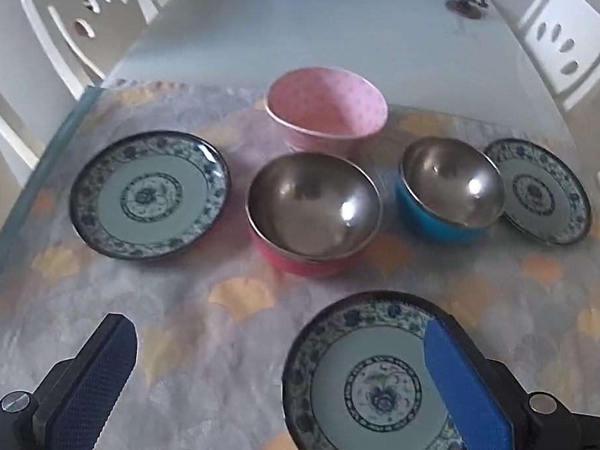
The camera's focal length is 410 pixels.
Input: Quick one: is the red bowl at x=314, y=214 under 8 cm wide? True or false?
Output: False
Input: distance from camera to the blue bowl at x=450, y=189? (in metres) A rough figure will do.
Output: 0.40 m
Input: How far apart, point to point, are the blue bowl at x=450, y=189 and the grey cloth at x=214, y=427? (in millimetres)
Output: 326 mm
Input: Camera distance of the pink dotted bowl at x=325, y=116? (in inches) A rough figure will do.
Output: 19 in
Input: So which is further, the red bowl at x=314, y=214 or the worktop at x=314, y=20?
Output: The worktop
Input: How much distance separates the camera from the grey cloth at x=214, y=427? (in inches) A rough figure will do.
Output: 11 in
